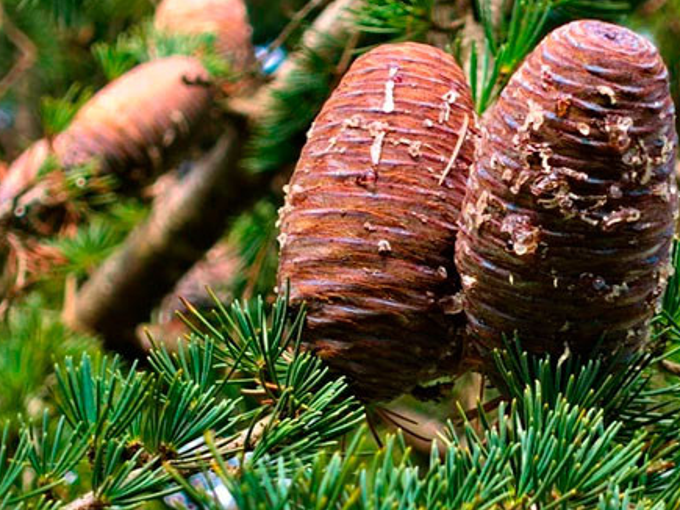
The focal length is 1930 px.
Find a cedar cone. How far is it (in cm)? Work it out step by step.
Location: (382, 221)
Endpoints: (366, 396), (397, 43)
Apparent span = √((397 − 366)² + (396 − 43)²) = 354 px
Real span ≈ 8.8 cm
Depth = focal length × real span ÷ apparent span = 1930 × 8.8 ÷ 354 = 48.0 cm
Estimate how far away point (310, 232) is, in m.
0.479
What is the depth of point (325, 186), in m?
0.481
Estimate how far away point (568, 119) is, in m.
0.441
